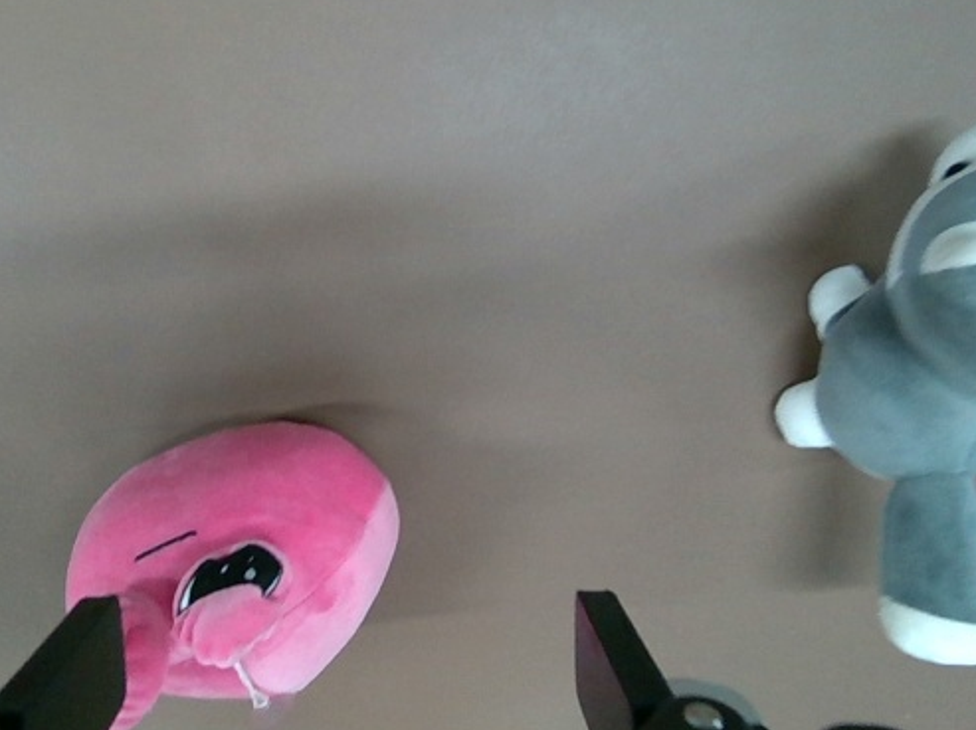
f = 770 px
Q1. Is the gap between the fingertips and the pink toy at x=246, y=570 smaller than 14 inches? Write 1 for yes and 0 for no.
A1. 1

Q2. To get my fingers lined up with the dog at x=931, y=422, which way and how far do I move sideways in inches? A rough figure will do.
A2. 11 inches right

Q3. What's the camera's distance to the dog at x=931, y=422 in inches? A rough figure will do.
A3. 15 inches

